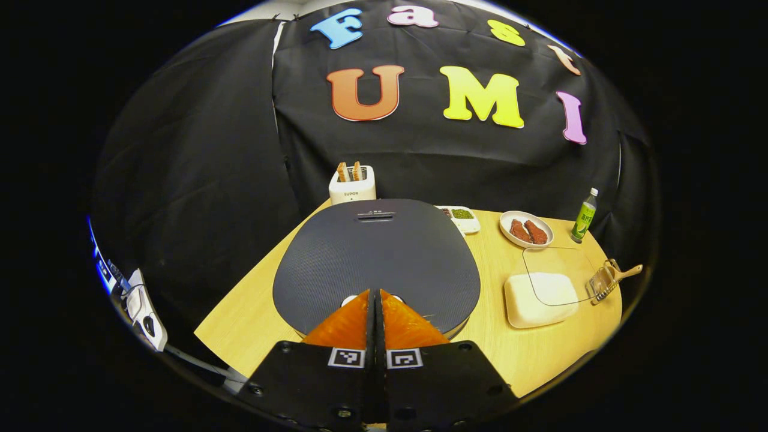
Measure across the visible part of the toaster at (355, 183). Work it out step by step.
Real size ≈ 11.5 cm
Edge pixels: (328, 187), (374, 181)
Size in pixels = √((374 - 328)² + (187 - 181)²) = 46 px
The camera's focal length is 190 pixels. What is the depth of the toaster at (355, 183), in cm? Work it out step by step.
Distance from the camera = focal length · real size / size in pixels = 190 · 11.5 / 46 = 47.5 cm
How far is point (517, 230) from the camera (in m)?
0.48
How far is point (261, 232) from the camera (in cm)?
74.0
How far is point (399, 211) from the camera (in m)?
0.24
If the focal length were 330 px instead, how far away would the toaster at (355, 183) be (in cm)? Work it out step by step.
Distance from the camera = focal length · real size / size in pixels = 330 · 11.5 / 46 = 82.5 cm
